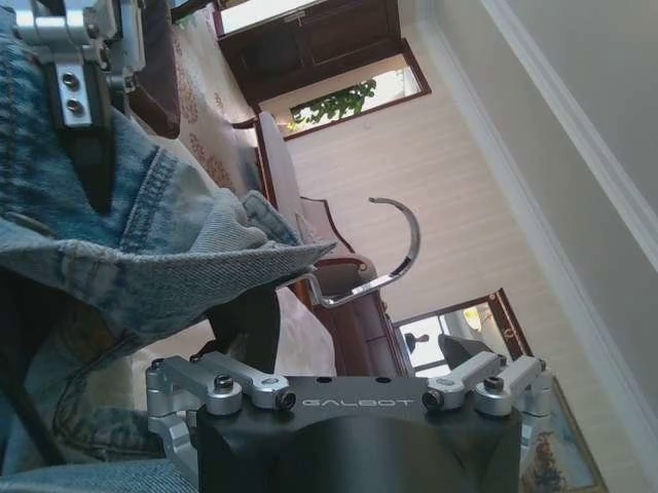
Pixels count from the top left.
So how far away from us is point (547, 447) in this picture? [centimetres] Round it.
Estimated at 301 cm.
